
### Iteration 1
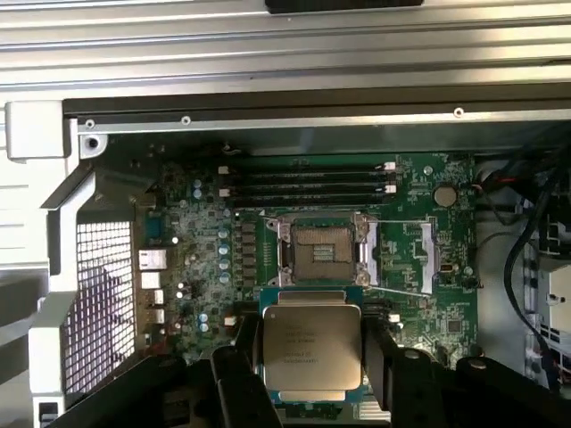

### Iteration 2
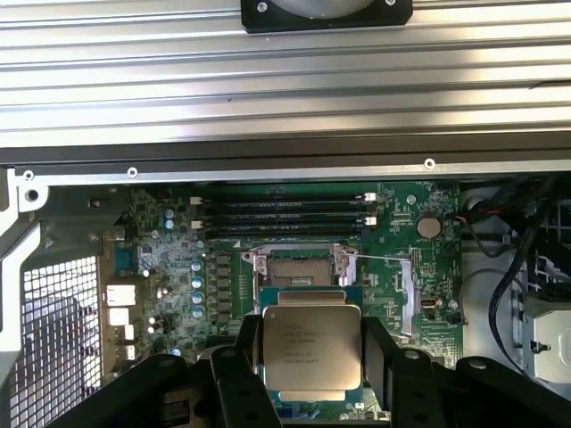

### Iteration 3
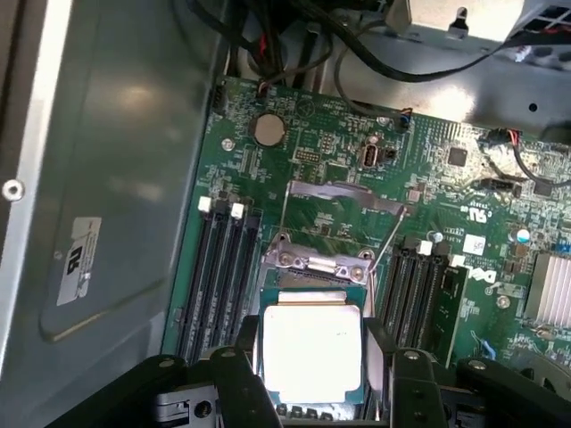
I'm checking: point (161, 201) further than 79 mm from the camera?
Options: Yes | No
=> Yes
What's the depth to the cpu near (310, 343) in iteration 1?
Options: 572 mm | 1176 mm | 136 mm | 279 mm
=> 136 mm
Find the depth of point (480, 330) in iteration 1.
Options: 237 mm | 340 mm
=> 340 mm
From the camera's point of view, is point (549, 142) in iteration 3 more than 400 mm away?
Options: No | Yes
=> No
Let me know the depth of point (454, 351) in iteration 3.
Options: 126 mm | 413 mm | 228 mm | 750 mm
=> 228 mm
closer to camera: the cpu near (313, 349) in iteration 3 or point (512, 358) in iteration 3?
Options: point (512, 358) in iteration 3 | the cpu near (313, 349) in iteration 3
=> the cpu near (313, 349) in iteration 3
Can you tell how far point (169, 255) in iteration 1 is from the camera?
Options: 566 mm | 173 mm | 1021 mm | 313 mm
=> 313 mm
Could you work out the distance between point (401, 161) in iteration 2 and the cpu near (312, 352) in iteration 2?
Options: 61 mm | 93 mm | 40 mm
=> 93 mm
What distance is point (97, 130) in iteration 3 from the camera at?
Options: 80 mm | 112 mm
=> 112 mm
